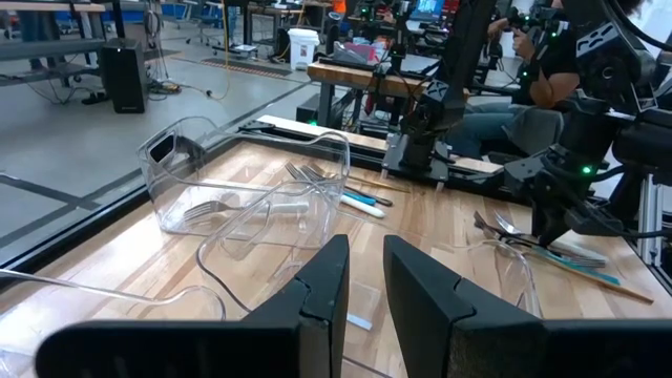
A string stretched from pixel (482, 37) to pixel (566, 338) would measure 23.4 in.
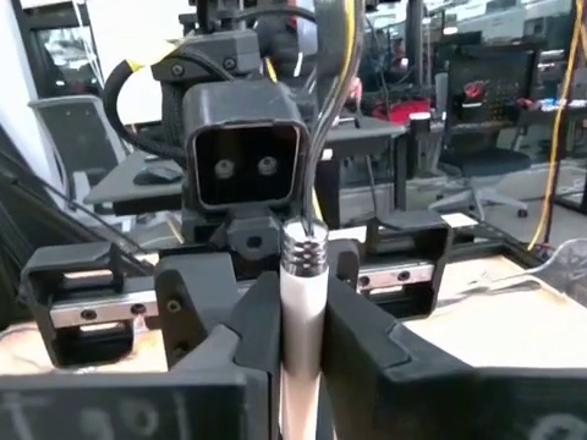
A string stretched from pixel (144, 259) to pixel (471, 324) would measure 16.6 in.
